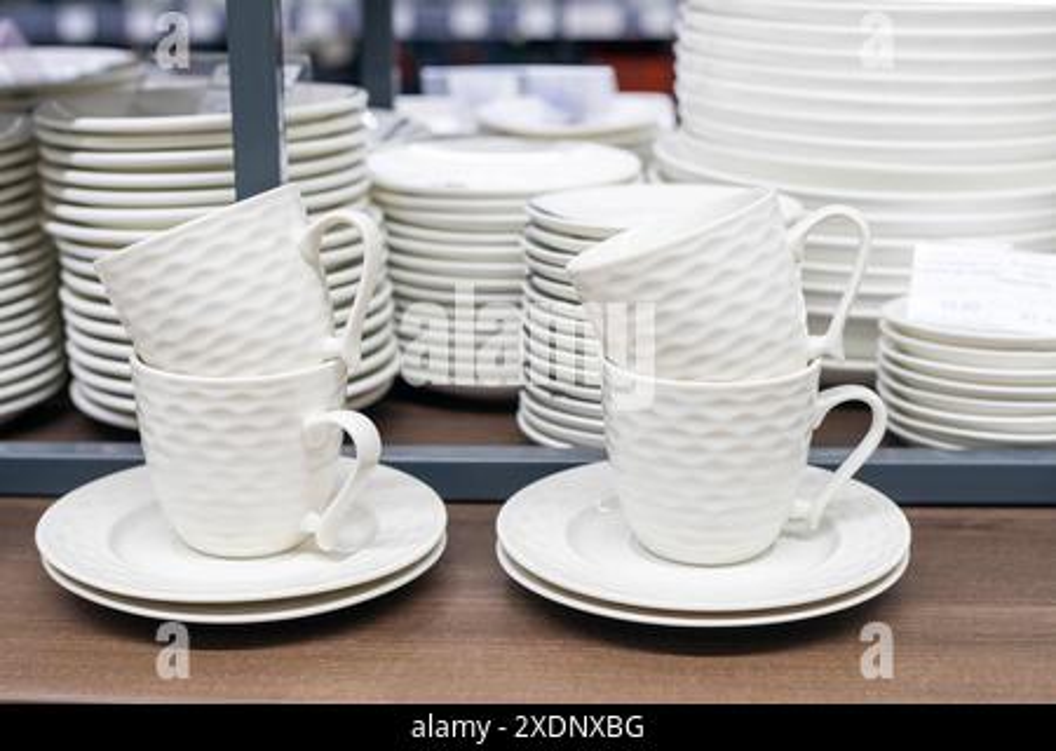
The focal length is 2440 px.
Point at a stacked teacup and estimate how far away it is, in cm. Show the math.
Pixel: (719, 376)
Edge pixels: (714, 198), (719, 564)
Size in pixels = √((719 - 714)² + (564 - 198)²) = 366 px
Physical size ≈ 13.8 cm
Depth = focal length × physical size / size in pixels = 2440 × 13.8 / 366 = 92.0 cm
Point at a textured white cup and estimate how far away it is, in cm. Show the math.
Pixel: (712, 292)
Edge pixels: (585, 303), (862, 275)
Size in pixels = √((862 - 585)² + (303 - 275)²) = 278 px
Physical size ≈ 10.4 cm
Depth = focal length × physical size / size in pixels = 2440 × 10.4 / 278 = 91.3 cm
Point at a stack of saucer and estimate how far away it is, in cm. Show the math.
Pixel: (695, 597)
Edge pixels: (498, 550), (906, 564)
Size in pixels = √((906 - 498)² + (564 - 550)²) = 408 px
Physical size ≈ 16.0 cm
Depth = focal length × physical size / size in pixels = 2440 × 16.0 / 408 = 95.7 cm
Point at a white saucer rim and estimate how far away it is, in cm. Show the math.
Pixel: (233, 590)
Edge pixels: (55, 566), (444, 533)
Size in pixels = √((444 - 55)² + (566 - 533)²) = 390 px
Physical size ≈ 15.1 cm
Depth = focal length × physical size / size in pixels = 2440 × 15.1 / 390 = 94.5 cm
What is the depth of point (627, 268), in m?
0.895
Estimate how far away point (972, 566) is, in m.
1.009
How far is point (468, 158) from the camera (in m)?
1.236
